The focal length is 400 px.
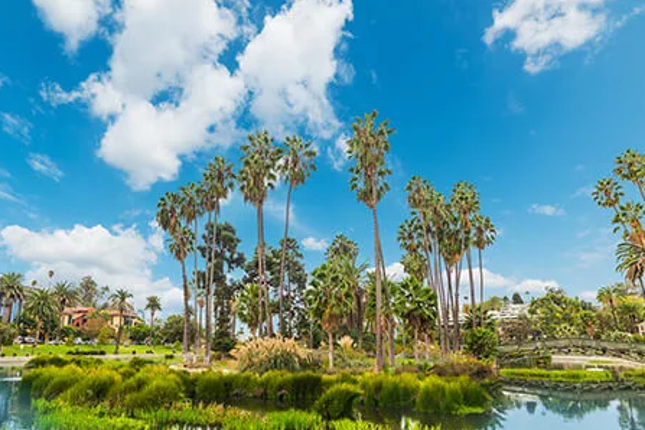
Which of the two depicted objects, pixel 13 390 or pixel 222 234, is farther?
pixel 222 234

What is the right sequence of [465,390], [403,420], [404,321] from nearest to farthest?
[403,420]
[465,390]
[404,321]

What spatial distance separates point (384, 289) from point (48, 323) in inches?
2535

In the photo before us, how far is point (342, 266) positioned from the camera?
39884mm

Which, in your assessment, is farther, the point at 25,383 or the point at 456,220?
the point at 456,220

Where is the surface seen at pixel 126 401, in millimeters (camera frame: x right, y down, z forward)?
(-9613, 9152, 17711)

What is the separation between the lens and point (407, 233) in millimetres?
61463

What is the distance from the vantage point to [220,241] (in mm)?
64281

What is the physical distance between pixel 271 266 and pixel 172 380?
4550 centimetres

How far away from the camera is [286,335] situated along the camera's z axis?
61.5 meters

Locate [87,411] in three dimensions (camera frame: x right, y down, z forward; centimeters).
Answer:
(-1103, 923, 1668)

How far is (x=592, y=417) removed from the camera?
70.9 feet

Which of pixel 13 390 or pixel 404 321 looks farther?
pixel 404 321

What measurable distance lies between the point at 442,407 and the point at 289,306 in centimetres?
4834

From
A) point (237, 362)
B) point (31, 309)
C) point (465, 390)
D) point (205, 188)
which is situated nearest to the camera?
point (465, 390)

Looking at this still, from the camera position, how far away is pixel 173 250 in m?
53.7

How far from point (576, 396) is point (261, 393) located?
23.1 m

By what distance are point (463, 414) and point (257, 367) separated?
13472 mm

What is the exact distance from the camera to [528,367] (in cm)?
4712

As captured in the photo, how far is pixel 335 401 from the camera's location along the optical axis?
62.5 feet

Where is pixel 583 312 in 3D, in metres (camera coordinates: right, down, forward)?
(48.08, 18.98, 81.15)

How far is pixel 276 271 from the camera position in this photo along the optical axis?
213ft

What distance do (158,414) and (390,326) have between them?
28953 millimetres
